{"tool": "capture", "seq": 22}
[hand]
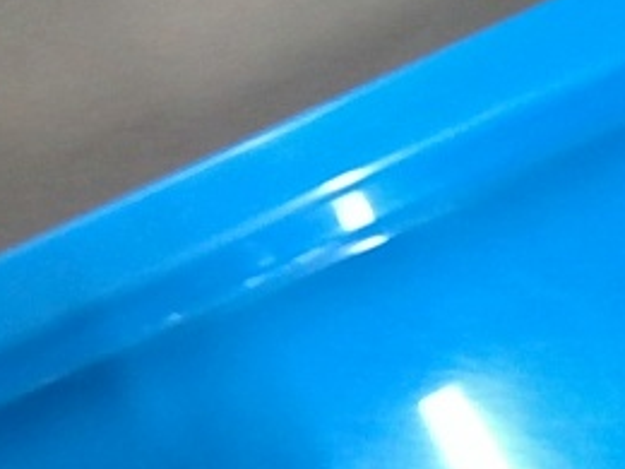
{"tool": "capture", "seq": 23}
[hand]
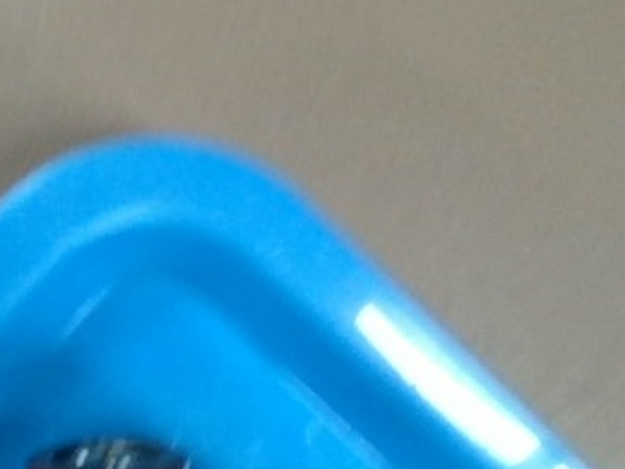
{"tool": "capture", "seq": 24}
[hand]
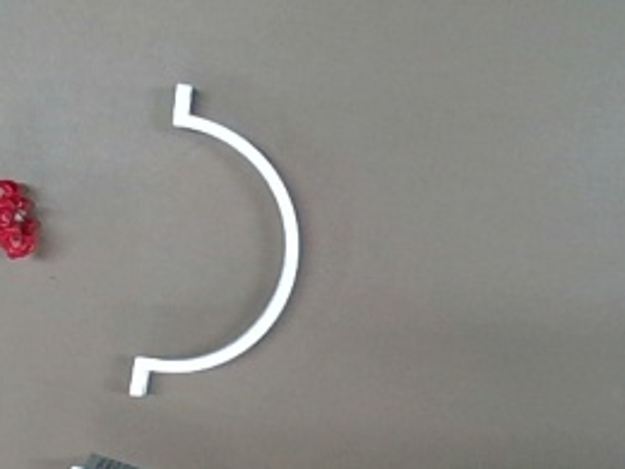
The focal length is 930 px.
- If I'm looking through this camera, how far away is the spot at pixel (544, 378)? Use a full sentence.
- Relative to the camera, the spot at pixel (544, 378) sits at a depth of 24.6 inches.
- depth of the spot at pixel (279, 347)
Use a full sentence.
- The spot at pixel (279, 347) has a depth from the camera of 24.0 inches.
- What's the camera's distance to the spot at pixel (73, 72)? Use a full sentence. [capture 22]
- In camera coordinates, the spot at pixel (73, 72) has a depth of 6.8 inches.
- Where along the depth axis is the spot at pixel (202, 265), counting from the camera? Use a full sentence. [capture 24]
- The z-distance from the camera to the spot at pixel (202, 265) is 23.8 inches.
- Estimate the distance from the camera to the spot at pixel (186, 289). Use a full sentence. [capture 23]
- The spot at pixel (186, 289) is at a depth of 6.8 inches.
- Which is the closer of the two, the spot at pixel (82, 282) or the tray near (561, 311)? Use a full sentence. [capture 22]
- Checking the spot at pixel (82, 282) against the tray near (561, 311), the one with less depth is the spot at pixel (82, 282).
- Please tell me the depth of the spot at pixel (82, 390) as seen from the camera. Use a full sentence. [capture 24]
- The camera is separated from the spot at pixel (82, 390) by 23.7 inches.
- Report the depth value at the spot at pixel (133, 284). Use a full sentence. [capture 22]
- The distance from the camera to the spot at pixel (133, 284) is 5.4 inches.
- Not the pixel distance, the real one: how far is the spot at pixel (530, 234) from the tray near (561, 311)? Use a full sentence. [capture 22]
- The distance of the spot at pixel (530, 234) from the tray near (561, 311) is about 0.6 inches.
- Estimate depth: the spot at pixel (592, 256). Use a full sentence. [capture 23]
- From the lens, the spot at pixel (592, 256) is about 7.8 inches away.
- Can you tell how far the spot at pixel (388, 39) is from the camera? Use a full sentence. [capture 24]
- The distance between the camera and the spot at pixel (388, 39) comes out to 24.0 inches.
